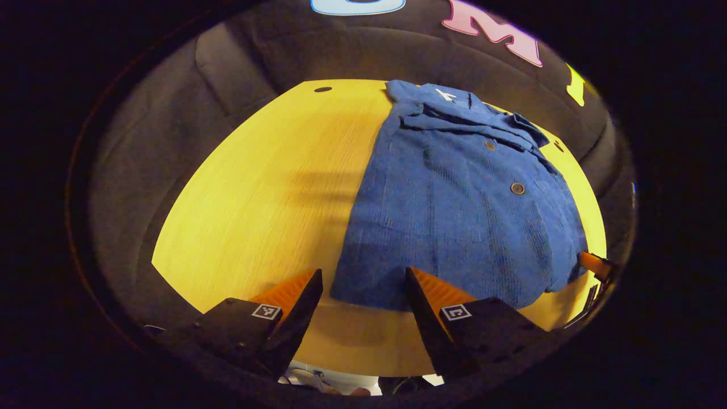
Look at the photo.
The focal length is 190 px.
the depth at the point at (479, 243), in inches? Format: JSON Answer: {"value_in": 6.4}
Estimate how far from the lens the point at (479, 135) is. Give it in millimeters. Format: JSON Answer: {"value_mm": 265}
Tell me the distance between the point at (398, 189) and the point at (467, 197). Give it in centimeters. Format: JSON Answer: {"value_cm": 8.8}
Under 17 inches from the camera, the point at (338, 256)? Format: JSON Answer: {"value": true}
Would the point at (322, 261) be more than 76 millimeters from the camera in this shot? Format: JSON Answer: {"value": true}
